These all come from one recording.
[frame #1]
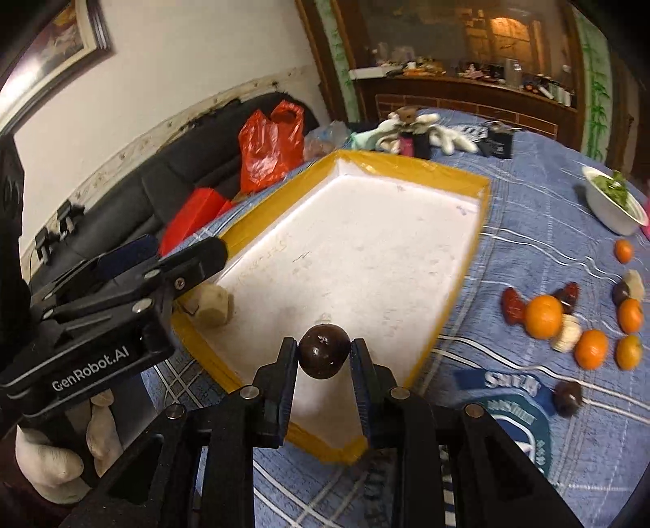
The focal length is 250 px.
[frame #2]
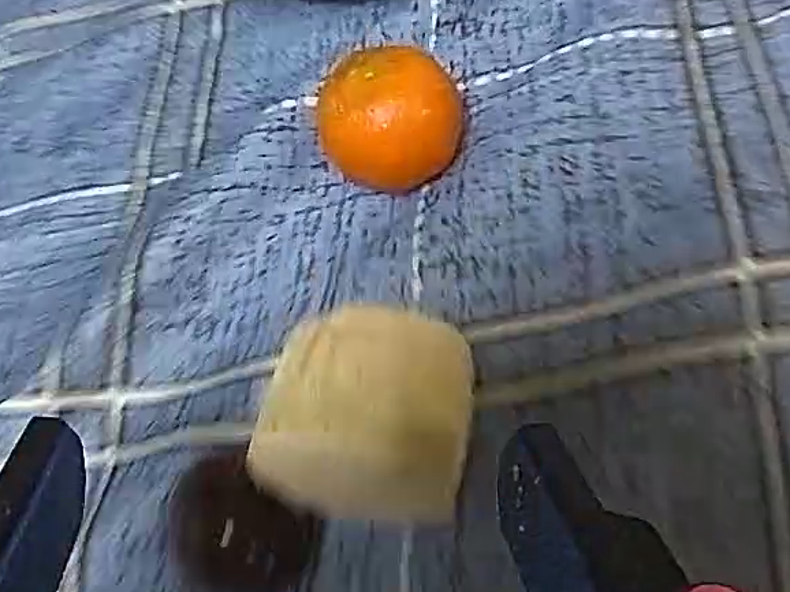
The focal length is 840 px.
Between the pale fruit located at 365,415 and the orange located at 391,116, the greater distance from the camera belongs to the orange.
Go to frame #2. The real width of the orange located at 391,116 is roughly 3.4cm.
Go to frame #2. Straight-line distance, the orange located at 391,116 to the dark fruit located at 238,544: 9.3cm.
